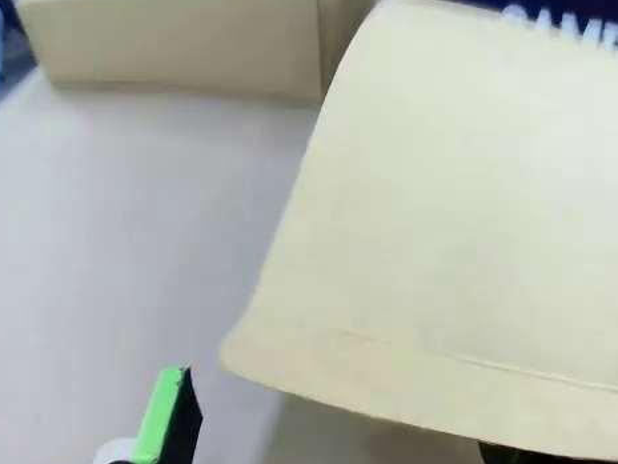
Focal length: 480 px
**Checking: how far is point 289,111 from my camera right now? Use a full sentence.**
The depth at point 289,111 is 304 millimeters.

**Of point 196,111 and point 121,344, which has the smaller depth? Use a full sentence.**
Of point 196,111 and point 121,344, the lower depth value goes to point 121,344.

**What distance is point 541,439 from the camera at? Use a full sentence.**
The camera is separated from point 541,439 by 96 millimeters.

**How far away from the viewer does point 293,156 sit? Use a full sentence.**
In camera coordinates, point 293,156 has a depth of 280 millimeters.

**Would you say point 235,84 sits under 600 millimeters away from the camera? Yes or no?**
yes

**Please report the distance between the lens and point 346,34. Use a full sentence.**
In this image, the depth of point 346,34 is roughly 324 millimeters.

